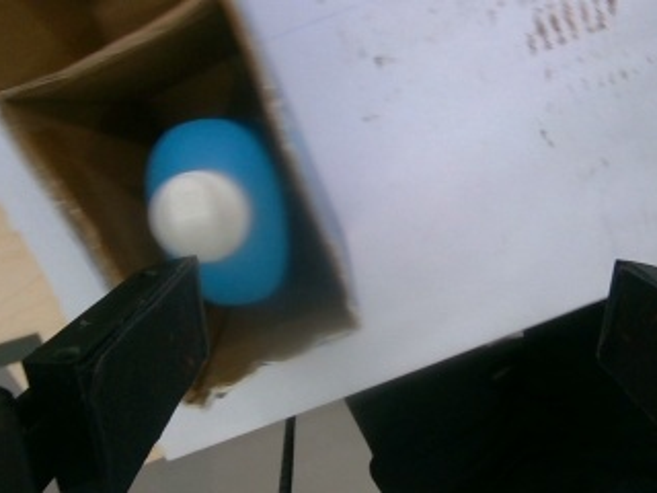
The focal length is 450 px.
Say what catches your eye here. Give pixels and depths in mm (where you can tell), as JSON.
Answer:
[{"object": "box", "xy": [76, 91]}, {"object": "bottle", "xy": [216, 212], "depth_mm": 177}]

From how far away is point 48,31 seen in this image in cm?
24.3

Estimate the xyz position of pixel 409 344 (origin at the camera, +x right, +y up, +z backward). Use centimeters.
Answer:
(7.4, -8.8, -39.9)

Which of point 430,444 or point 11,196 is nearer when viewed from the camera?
point 11,196

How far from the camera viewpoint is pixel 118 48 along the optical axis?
0.178m

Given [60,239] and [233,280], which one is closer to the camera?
[233,280]

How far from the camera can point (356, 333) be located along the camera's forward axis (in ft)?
1.296

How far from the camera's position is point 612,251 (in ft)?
1.258

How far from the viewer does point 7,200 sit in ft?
1.206

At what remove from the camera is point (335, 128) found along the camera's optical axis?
0.344 metres

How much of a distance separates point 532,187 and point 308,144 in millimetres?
190

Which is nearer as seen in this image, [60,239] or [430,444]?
[60,239]

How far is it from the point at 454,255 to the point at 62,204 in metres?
0.289

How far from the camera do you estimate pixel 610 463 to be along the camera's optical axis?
48.2 cm

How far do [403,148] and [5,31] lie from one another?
0.819 feet

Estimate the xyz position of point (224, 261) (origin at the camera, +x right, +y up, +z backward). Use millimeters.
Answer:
(-43, -6, -190)

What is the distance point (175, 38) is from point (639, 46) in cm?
35.2

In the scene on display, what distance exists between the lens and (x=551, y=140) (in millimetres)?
354
